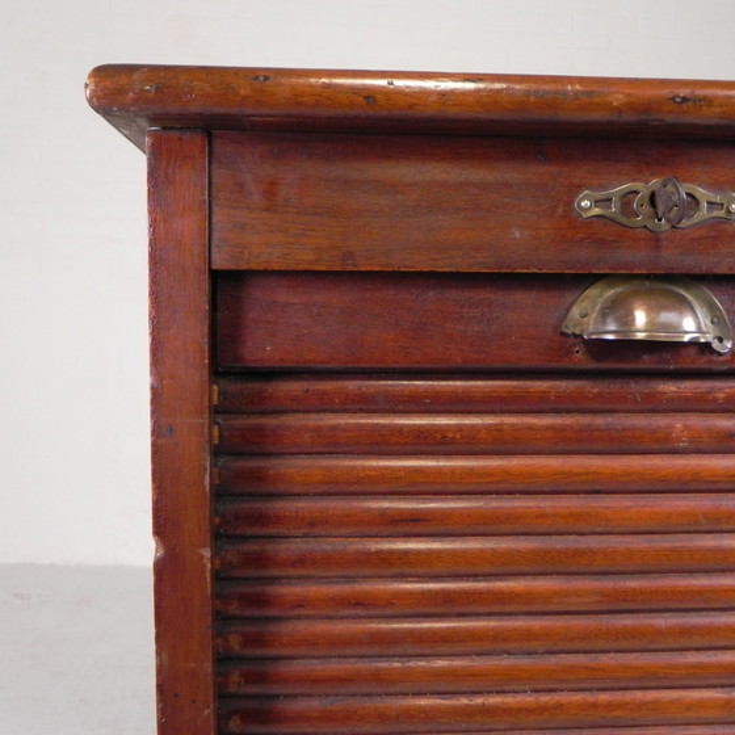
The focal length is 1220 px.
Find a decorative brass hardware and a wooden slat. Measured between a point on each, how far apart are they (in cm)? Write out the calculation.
Decorative brass hardware: at (650, 311), depth ≈ 63.7 cm
Wooden slat: at (180, 425), depth ≈ 63.3 cm
Gap across the image ≈ 25.2 cm
Depth gap = 63.7 - 63.3 = 0.4 cm
Straight-line distance = sqrt(gap across the image^2 + depth gap^2) = sqrt(25.2^2 + 0.4^2) = 25.2 cm
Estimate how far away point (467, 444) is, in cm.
67.0
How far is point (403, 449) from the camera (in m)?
0.67
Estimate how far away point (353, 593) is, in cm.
67.2
